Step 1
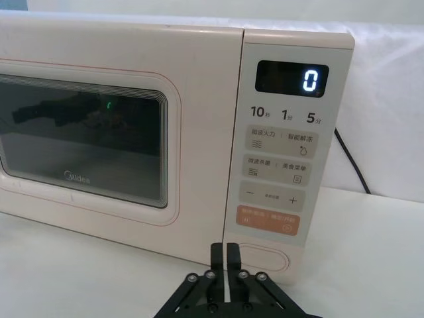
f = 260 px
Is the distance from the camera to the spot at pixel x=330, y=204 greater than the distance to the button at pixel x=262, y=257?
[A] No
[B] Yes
[B]
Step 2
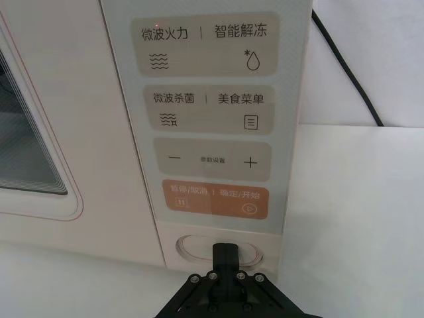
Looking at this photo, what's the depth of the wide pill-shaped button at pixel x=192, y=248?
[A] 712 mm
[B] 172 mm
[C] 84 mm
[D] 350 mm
[B]
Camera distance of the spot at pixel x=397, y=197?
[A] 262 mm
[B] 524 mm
[A]
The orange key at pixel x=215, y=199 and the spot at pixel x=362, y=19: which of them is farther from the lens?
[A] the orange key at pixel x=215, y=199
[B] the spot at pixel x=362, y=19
[B]
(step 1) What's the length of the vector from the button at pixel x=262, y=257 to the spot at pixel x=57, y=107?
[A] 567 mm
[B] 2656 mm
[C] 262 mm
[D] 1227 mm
[C]
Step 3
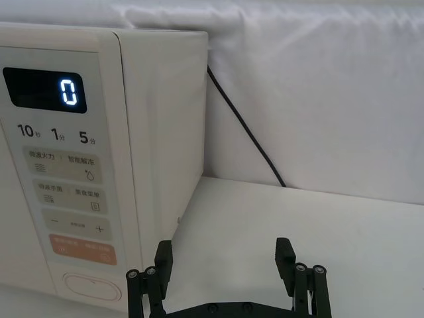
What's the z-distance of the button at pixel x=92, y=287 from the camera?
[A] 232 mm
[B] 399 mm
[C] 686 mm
[A]
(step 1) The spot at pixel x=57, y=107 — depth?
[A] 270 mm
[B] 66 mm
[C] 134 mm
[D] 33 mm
[A]
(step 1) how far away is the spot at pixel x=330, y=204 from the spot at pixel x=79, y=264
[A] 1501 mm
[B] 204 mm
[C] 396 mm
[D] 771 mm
[C]
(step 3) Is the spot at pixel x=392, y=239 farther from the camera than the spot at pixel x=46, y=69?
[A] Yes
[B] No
[A]
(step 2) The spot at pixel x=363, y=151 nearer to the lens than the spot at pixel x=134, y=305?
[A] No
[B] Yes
[A]
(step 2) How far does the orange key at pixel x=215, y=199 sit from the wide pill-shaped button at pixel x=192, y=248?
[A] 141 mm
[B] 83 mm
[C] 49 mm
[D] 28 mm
[C]
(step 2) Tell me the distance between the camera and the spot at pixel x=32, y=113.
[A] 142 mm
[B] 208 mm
[A]
